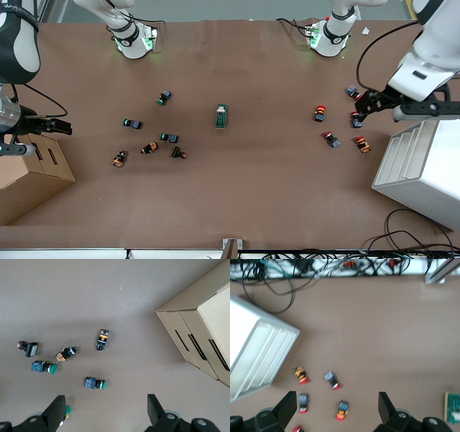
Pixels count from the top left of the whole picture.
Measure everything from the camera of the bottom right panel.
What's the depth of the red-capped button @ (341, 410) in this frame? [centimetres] It's about 59.4 cm away.
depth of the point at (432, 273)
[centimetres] That's 58.3 cm.
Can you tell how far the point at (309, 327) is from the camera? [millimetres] It's about 633 mm away.
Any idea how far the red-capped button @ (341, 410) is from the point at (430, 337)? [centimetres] That's roughly 50.5 cm.
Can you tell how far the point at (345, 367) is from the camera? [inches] It's 24.6 in away.
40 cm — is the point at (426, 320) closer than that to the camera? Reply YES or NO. NO
